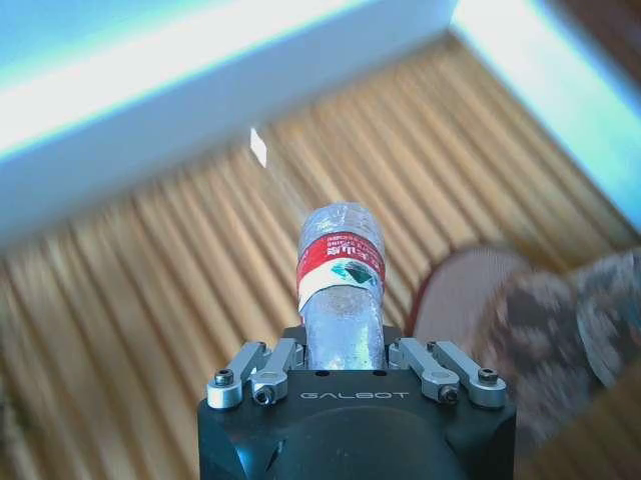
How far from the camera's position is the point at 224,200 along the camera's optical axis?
1551 mm

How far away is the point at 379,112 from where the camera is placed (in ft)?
5.72

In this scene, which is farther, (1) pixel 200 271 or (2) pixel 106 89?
(1) pixel 200 271

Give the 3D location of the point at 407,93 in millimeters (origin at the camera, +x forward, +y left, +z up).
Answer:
(1786, -383, 693)

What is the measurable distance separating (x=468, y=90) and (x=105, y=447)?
200.0 cm

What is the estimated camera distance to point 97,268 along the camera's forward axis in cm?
142.2

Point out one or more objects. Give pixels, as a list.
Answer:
- bottle (341,283)

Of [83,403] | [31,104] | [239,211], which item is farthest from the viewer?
[239,211]

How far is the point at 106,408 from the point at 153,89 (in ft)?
3.28

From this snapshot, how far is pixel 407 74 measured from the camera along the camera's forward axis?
1808mm

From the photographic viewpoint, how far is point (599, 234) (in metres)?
1.66

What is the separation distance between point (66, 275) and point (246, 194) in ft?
2.33

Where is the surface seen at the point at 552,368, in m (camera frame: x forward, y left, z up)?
(0.961, -0.563, -0.301)

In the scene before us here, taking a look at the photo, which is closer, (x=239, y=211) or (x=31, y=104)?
(x=31, y=104)

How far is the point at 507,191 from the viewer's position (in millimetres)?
1686

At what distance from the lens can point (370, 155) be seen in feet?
5.49

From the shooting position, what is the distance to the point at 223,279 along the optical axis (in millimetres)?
1450

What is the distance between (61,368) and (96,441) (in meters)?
0.27
